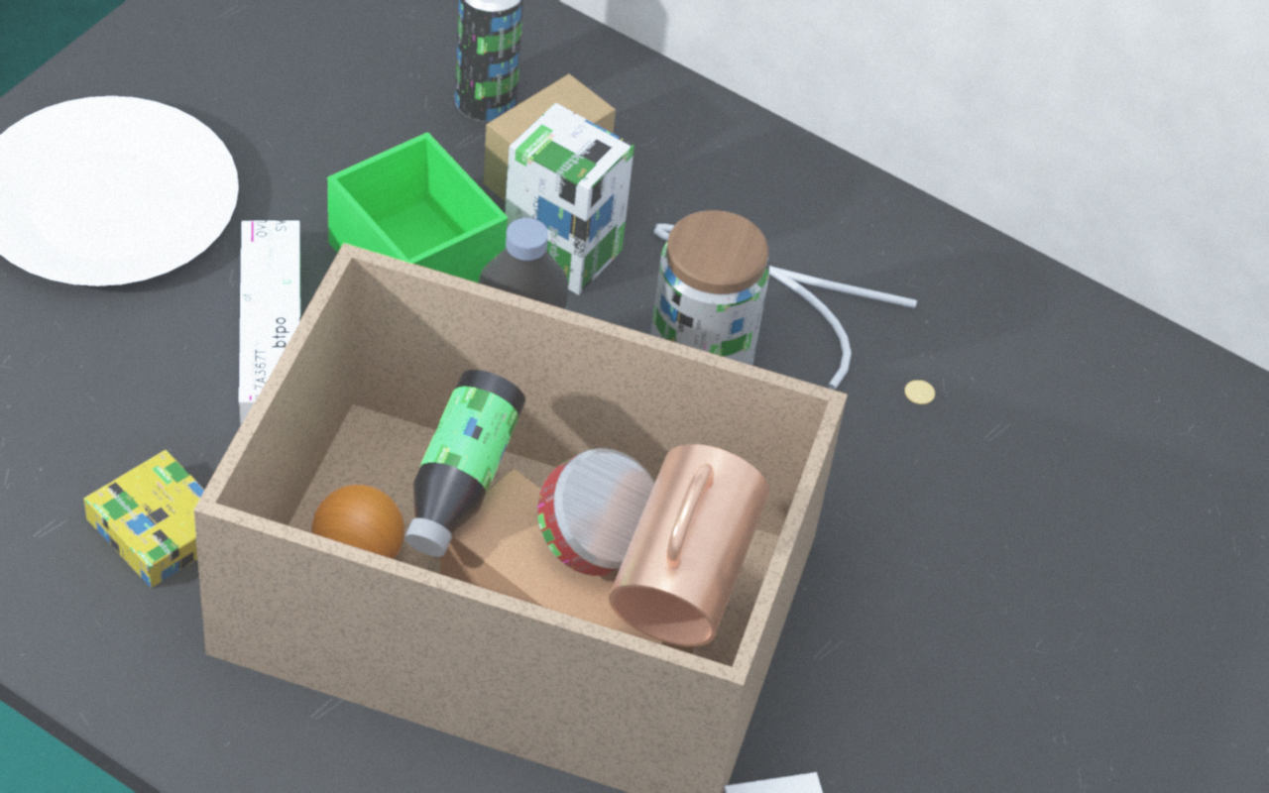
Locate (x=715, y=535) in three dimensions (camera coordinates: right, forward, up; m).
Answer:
(0.054, 1.686, -0.093)

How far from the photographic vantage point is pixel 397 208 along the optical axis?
207.5 cm

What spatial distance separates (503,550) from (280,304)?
1.035 ft

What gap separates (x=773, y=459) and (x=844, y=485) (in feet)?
0.402

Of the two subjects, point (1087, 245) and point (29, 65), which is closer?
point (1087, 245)

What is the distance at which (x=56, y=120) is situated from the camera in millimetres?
2093

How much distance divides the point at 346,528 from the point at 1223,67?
735mm

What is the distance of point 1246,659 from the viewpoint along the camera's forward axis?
1866 millimetres

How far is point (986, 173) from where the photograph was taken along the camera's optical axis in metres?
2.096

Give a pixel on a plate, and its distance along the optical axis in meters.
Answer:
[111, 190], 2.068 meters

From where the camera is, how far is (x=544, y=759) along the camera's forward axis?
175.4 cm

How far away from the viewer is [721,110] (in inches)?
86.38

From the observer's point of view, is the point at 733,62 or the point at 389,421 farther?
the point at 733,62

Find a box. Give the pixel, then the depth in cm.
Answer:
(572, 190), 196.1 cm

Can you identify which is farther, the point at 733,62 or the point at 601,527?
the point at 733,62

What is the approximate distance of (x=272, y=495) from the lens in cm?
180.0

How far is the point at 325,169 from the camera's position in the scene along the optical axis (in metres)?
2.109

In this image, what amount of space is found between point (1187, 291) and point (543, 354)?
56.2 centimetres

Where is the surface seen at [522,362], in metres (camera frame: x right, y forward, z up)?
(-0.082, 1.845, 0.025)
